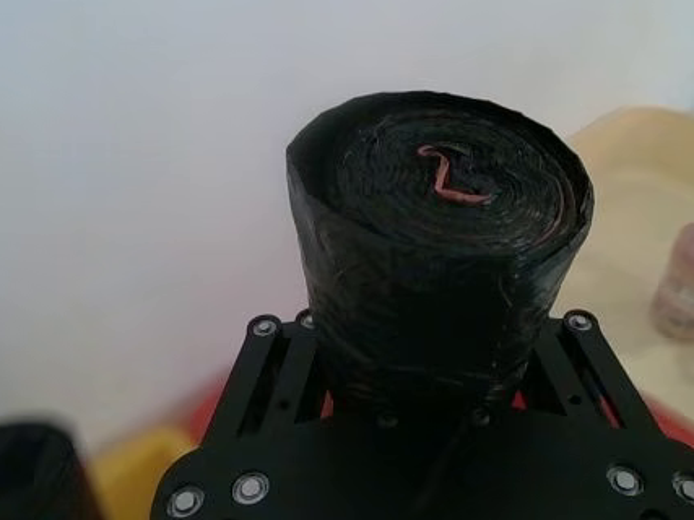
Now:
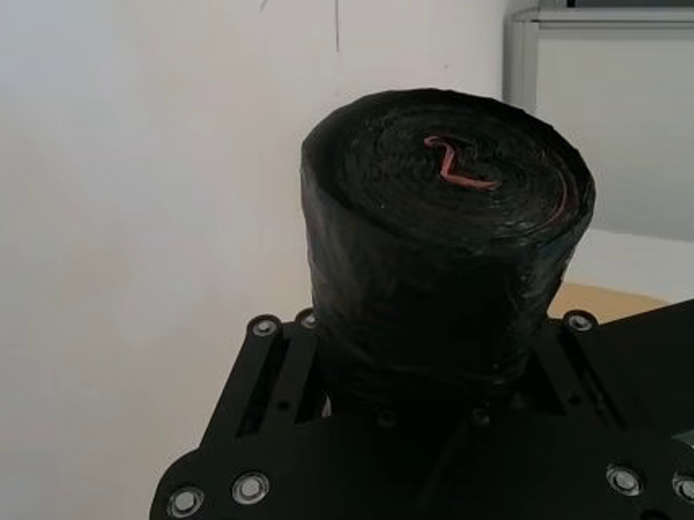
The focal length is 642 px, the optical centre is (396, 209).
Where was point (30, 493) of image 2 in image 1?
[387, 58]
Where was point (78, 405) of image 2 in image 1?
[422, 22]
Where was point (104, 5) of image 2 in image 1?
out of view
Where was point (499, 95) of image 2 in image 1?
out of view
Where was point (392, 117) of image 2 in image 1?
on the gripper
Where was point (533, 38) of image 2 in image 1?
out of view
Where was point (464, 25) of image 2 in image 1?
out of view
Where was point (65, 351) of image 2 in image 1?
out of view
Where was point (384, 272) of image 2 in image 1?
on the gripper
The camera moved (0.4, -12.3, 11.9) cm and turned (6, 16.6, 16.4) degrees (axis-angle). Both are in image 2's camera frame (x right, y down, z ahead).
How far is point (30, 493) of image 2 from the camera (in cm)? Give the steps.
In image 1: (387, 58)
Lens distortion: small
Without the rotation = (387, 58) rotated by (-6, -16.6, -16.4) degrees = (164, 157)
Shift in y = 157 - 493 = -336 px
Pixels from centre = 157 - 209 = -52 px
Depth = (focal length * move down - pixels from centre * move ahead) / shift = (642 * (-12.3) - (-52) * 11.9) / (-336) = (-7896.6 - (-618.8)) / (-336) = -7277.8 / (-336) = 21.7 cm
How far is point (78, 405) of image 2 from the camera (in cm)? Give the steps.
In image 1: (422, 22)
Lens distortion: small
Without the rotation = (422, 22) rotated by (-6, -16.6, -16.4) degrees = (191, 114)
Shift in y = 114 - 405 = -291 px
Pixels from centre = 114 - 209 = -95 px
Depth = (focal length * move down - pixels from centre * move ahead) / shift = (642 * (-12.3) - (-95) * 11.9) / (-291) = (-7896.6 - (-1130.5)) / (-291) = -6766.1 / (-291) = 23.3 cm
